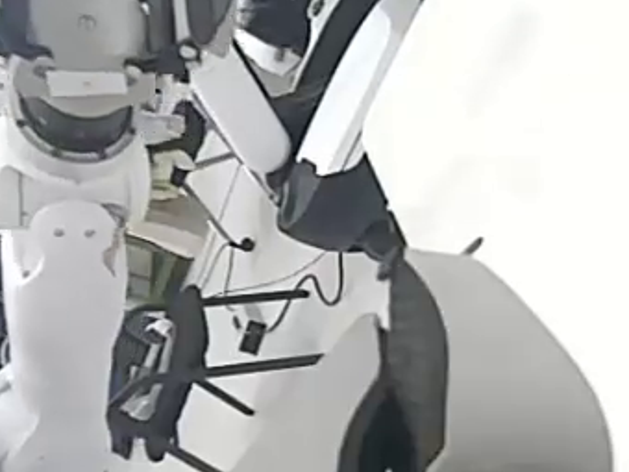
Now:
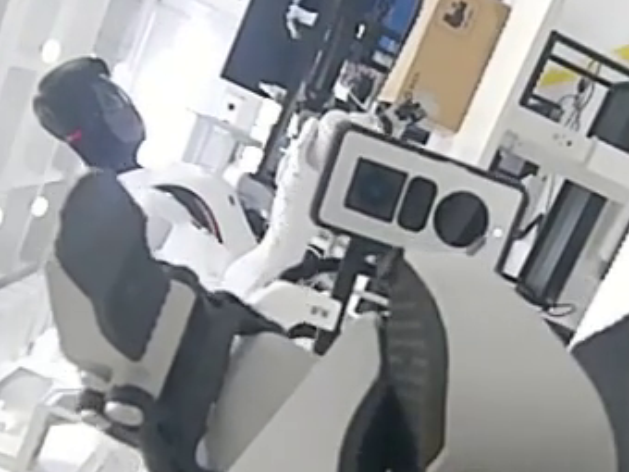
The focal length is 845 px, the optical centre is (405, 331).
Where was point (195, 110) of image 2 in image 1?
out of view
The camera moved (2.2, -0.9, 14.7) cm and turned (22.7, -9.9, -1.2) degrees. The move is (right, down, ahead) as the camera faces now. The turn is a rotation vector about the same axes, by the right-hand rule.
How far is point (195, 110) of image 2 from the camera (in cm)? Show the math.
Same point in image 1: out of view, so can't triangulate
Depth ≈ 516.4 cm
